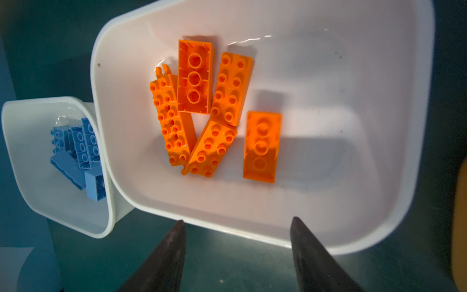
Does the orange brick @ <262, 146> sit on the left-hand side of the gripper in this picture? (yes/no) No
Advance the TCP 3 centimeters along its approach direction: would it remain short of the orange brick @ <262, 146>? (yes/no) Yes
In the camera's picture, would you move the gripper up or down to point at the orange brick @ <262, 146>? Up
